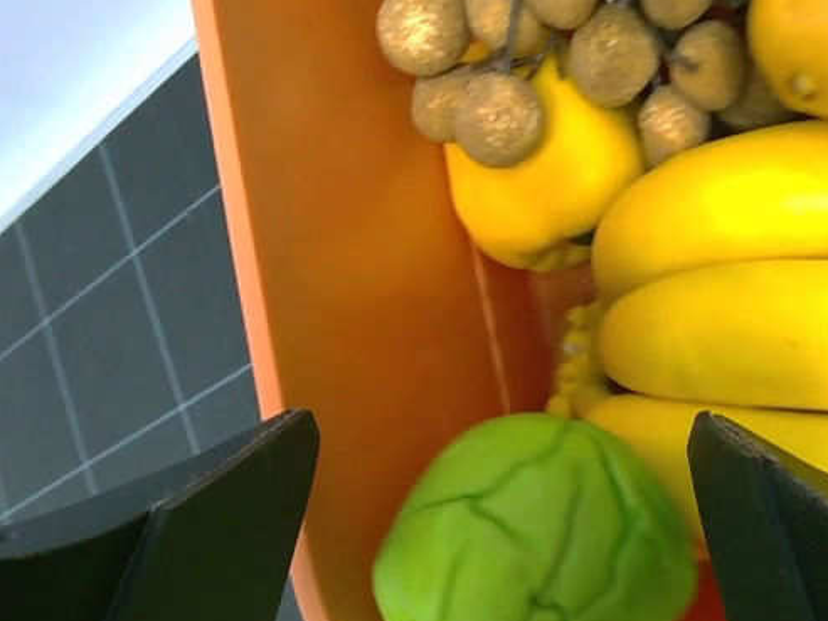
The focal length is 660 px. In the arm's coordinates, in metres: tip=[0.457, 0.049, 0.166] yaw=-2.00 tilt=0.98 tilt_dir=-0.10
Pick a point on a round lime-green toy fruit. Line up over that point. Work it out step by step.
Round lime-green toy fruit: at (534, 573)
Going straight down, the gripper lands at: (500, 428)
Gap right in the picture: about 0.014 m
Gap up in the picture: about -0.026 m
Picture right, in the arm's axes = (cos(yaw), sin(yaw)) = (cos(-2.00), sin(-2.00)) = (-0.416, -0.909)
Picture up, in the arm's axes = (-sin(yaw), cos(yaw)) = (0.909, -0.416)
Move = gap right * picture right + gap up * picture up = 0.014 * (-0.416, -0.909) + (-0.026) * (0.909, -0.416) = (-0.029, -0.002) m
Goal = tip + move = (0.457, 0.049) + (-0.029, -0.002) = (0.428, 0.047) m
Distance to move = sqrt((-0.029)^2 + (-0.002)^2) = 0.029 m
Lined up before the move (within 0.02 m)? 0.029 >= 0.02, so no
